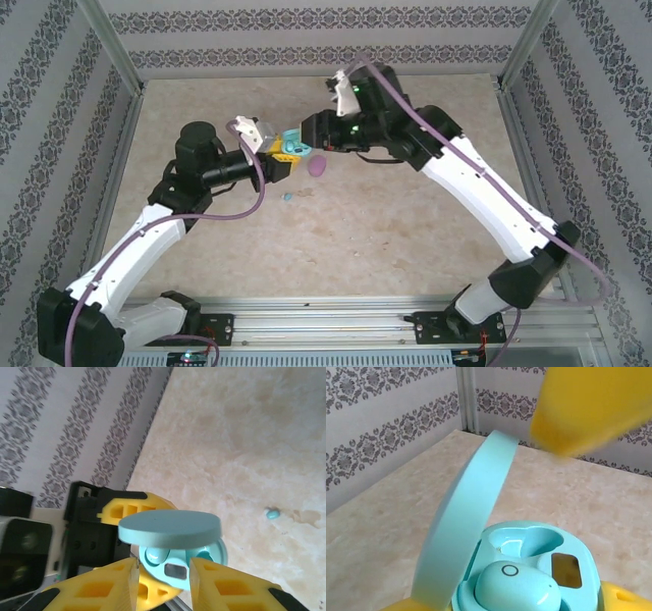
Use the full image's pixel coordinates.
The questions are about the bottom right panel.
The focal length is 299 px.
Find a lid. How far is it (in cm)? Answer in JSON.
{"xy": [458, 535], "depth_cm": 5.6}
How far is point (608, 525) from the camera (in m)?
0.554
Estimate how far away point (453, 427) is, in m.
0.868
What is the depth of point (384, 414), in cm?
64.1
